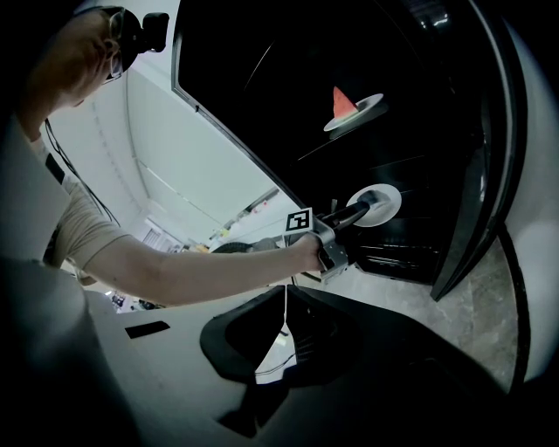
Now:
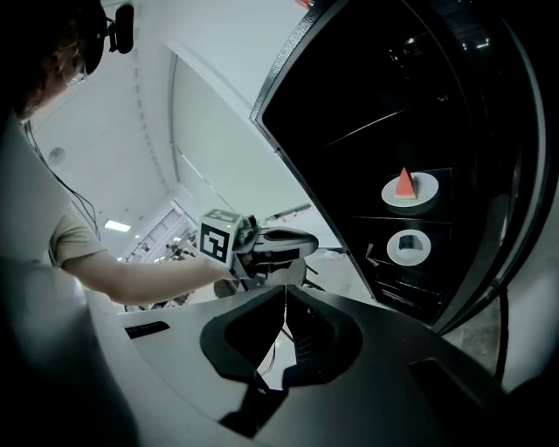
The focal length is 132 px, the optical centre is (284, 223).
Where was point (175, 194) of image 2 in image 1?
[148, 211]
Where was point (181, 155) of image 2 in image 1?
[146, 169]
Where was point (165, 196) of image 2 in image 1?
[139, 216]
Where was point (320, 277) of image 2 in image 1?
hidden
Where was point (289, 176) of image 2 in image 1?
[249, 162]
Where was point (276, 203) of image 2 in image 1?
[243, 196]
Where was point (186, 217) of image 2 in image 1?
[166, 235]
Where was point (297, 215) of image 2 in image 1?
[267, 203]
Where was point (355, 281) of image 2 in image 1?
hidden
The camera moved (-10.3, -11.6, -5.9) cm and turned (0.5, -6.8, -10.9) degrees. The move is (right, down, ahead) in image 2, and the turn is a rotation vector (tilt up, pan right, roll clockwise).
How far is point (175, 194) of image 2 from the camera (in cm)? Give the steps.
In image 1: (148, 211)
Lens distortion: too large to triangulate
Estimated depth ≈ 346.3 cm
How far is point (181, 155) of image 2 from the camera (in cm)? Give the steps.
In image 1: (146, 169)
Lens distortion: too large to triangulate
Estimated depth ≈ 181.6 cm
